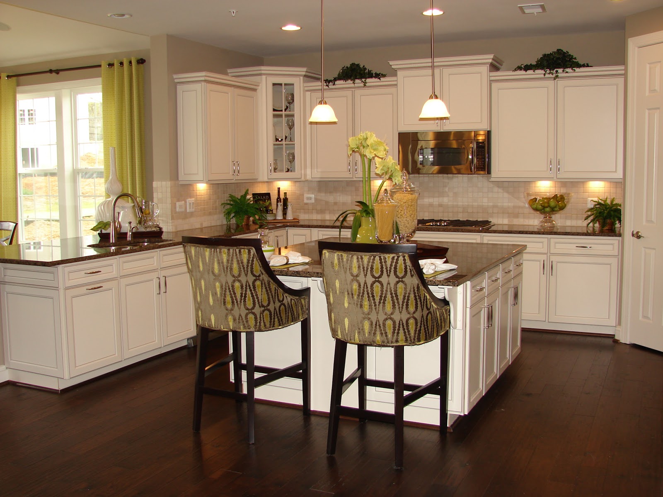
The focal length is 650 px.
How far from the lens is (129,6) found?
4871 millimetres

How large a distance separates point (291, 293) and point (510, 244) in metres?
2.19

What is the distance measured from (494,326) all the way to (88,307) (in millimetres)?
2592

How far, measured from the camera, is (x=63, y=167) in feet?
24.9

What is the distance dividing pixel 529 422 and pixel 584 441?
0.34m

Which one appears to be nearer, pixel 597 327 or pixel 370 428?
pixel 370 428

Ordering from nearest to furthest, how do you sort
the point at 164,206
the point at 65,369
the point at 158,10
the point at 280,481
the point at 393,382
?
the point at 280,481 < the point at 393,382 < the point at 65,369 < the point at 158,10 < the point at 164,206

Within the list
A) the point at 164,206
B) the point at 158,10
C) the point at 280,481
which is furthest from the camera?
the point at 164,206

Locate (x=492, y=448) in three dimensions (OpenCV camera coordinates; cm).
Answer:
(81, 101, 328)

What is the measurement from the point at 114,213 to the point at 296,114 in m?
2.26

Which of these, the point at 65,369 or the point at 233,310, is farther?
the point at 65,369

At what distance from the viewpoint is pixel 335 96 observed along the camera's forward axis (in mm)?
6508

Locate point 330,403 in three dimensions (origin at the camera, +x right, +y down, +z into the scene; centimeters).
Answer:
(0, 76, 321)

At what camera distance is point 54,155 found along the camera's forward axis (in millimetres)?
7715

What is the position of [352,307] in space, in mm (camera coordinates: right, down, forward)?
(98, 273, 2984)

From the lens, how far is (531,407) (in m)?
3.85

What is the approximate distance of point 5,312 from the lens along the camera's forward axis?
4.30 meters

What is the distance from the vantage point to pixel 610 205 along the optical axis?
5609 millimetres

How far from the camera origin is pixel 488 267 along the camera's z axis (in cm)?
364

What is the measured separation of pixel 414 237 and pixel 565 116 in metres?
1.70

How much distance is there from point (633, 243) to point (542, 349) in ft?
3.71

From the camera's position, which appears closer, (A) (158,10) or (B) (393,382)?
(B) (393,382)

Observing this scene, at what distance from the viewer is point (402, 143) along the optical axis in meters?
6.25
